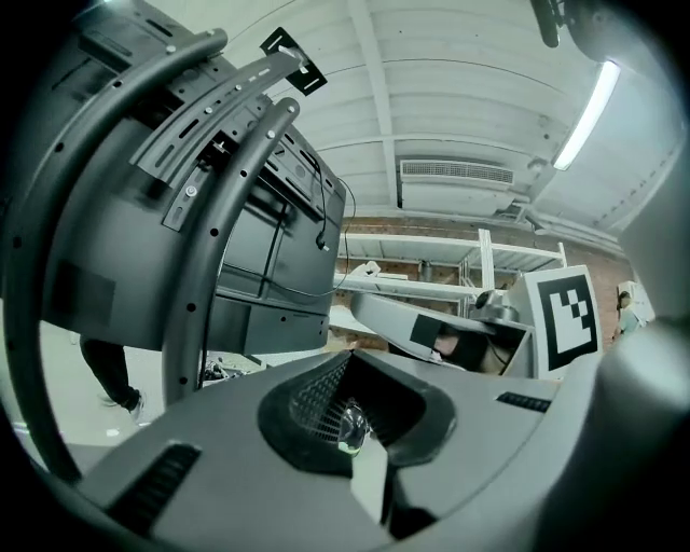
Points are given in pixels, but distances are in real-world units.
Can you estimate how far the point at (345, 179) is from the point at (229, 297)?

2366 millimetres

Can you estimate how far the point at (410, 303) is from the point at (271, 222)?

1856 millimetres

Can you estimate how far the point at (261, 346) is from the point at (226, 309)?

105 millimetres

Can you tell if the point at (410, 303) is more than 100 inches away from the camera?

no

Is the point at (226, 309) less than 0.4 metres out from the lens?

yes

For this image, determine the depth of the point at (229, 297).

267 millimetres

